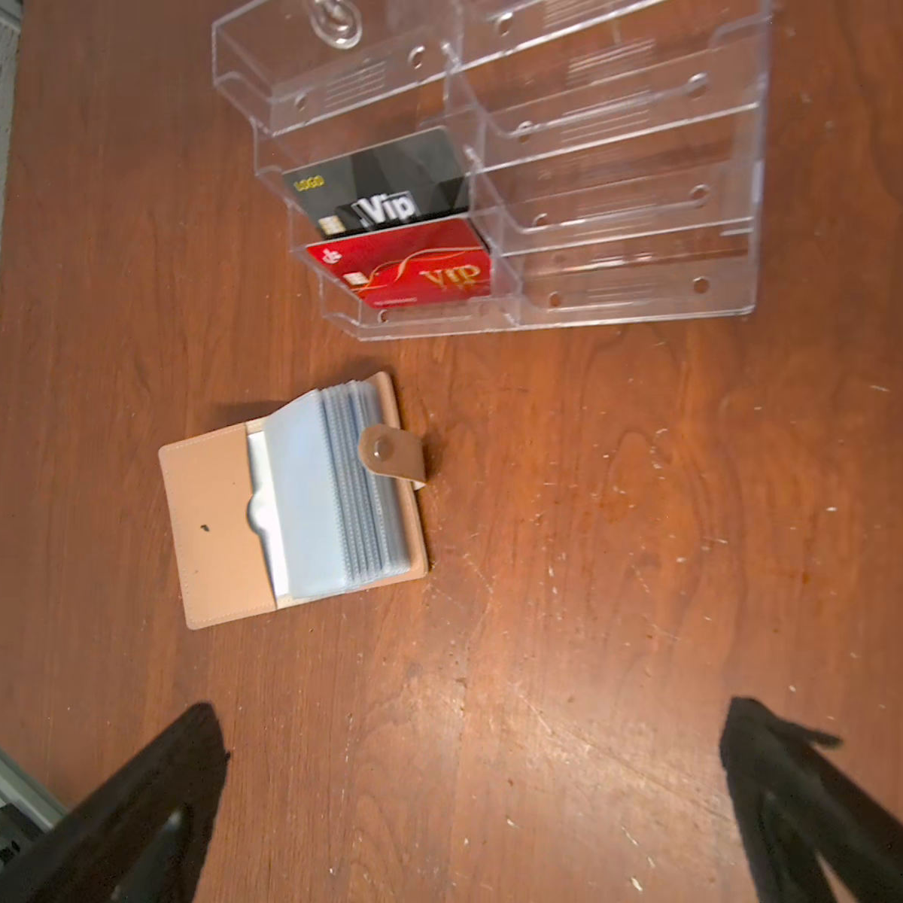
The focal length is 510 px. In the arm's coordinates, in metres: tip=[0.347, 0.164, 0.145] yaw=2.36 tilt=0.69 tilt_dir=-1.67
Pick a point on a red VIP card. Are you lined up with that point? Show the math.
Red VIP card: at (412, 265)
Going straight down, the gripper lands at: (627, 588)
Offset right in the image ≈ -0.088 m
Offset up in the image ≈ 0.134 m
Image right, in the arm's axes = (cos(yaw), sin(yaw)) = (cos(2.36), sin(2.36)) = (-0.710, 0.704)
Image up, in the arm's axes = (-sin(yaw), cos(yaw)) = (-0.704, -0.710)
Move = offset right · image right + offset up · image up = -0.088 · (-0.710, 0.704) + 0.134 · (-0.704, -0.710) = (-0.032, -0.157) m
Target = tip + move = (0.347, 0.164) + (-0.032, -0.157) = (0.315, 0.007) m
Length of the move = √((-0.032)² + (-0.157)²) = 0.160 m
Lined up (within 0.02 m)? 0.160 ≥ 0.02, so no
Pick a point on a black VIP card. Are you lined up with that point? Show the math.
Black VIP card: at (390, 186)
Going straight down, the gripper lands at: (627, 588)
Offset right in the image ≈ -0.081 m
Offset up in the image ≈ 0.154 m
Image right, in the arm's axes = (cos(yaw), sin(yaw)) = (cos(2.36), sin(2.36)) = (-0.710, 0.704)
Image up, in the arm's axes = (-sin(yaw), cos(yaw)) = (-0.704, -0.710)
Move = offset right · image right + offset up · image up = -0.081 · (-0.710, 0.704) + 0.154 · (-0.704, -0.710) = (-0.051, -0.166) m
Target = tip + move = (0.347, 0.164) + (-0.051, -0.166) = (0.296, -0.002) m
Length of the move = √((-0.051)² + (-0.166)²) = 0.174 m
Lined up (within 0.02 m)? 0.174 ≥ 0.02, so no
